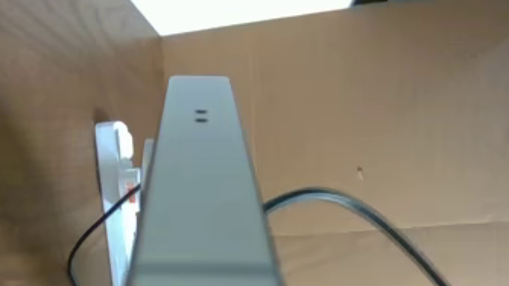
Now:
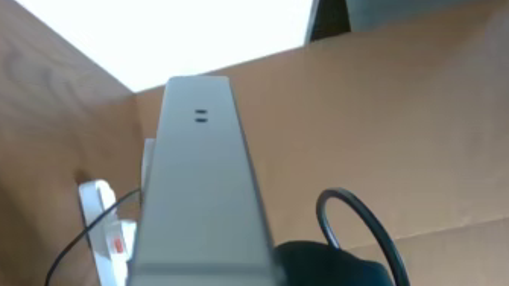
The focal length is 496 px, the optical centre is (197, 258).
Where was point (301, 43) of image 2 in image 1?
[347, 5]
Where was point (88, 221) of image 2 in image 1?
[102, 163]
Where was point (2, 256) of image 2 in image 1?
[7, 188]
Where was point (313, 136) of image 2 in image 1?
[344, 108]
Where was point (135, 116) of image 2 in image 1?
[160, 62]
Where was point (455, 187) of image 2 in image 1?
[483, 182]
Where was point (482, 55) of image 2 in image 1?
out of view
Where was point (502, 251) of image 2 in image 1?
out of view
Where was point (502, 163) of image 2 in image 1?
out of view
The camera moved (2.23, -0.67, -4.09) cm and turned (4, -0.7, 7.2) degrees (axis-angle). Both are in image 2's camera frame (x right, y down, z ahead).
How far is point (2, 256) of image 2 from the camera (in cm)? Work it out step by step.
In image 1: (7, 188)
Lens distortion: small
With the camera's turn undone = (7, 188) rotated by (-4, 0.7, -7.2) degrees = (10, 247)
Shift in y = 247 - 256 = -9 px, too small to triangulate
Estimated depth ≈ 42.7 cm
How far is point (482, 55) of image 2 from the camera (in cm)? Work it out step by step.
In image 1: out of view, so can't triangulate
Estimated depth ≈ 92.5 cm
